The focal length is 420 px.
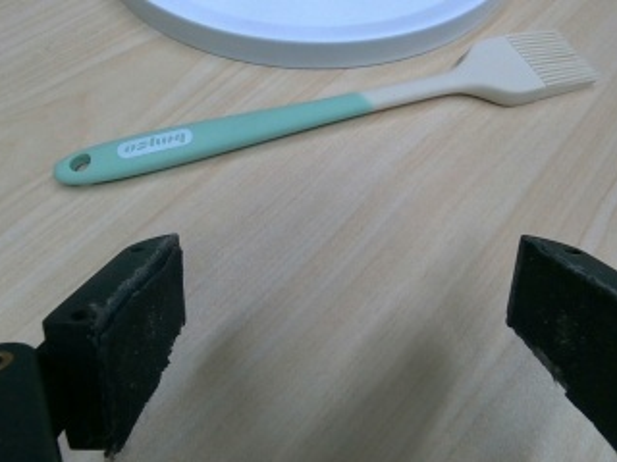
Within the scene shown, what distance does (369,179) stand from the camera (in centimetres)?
14.2

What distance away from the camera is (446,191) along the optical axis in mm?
142

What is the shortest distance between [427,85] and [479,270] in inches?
2.86

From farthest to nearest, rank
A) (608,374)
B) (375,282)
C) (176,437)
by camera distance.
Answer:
(375,282)
(176,437)
(608,374)

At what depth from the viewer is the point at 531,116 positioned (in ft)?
0.521

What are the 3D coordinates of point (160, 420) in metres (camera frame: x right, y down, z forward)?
(-0.038, 0.049, 0.106)

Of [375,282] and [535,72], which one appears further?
[535,72]

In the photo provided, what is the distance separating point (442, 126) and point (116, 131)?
119 mm

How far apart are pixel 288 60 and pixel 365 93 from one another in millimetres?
35

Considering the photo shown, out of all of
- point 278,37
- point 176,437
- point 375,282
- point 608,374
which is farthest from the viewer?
point 278,37

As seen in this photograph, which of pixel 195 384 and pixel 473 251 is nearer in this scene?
pixel 195 384

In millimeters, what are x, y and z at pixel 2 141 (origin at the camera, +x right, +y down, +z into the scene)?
(-107, -31, 145)

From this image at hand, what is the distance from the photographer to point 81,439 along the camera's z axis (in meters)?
0.066

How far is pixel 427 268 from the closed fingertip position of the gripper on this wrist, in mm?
30

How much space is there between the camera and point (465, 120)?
6.16 inches

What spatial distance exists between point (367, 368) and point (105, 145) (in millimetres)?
108

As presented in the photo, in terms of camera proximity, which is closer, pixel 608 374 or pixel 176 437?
pixel 608 374

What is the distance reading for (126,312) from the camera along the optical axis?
6.9 centimetres

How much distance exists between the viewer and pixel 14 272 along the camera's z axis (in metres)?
0.123

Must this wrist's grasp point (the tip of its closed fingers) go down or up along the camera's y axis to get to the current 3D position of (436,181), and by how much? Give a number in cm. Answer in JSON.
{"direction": "up", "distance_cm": 2.3}

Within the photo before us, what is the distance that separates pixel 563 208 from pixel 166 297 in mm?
129

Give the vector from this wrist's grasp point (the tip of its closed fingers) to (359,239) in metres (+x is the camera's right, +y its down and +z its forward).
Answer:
(0.005, -0.004, 0.019)

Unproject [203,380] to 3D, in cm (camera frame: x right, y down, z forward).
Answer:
(-2.8, 4.0, 11.1)

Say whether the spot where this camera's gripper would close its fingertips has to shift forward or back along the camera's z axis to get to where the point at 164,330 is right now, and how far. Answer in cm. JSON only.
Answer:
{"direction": "back", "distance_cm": 2.9}

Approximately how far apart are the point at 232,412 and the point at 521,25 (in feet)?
0.643

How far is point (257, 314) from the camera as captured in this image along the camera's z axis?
0.393 ft

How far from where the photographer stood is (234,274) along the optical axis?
0.125 meters
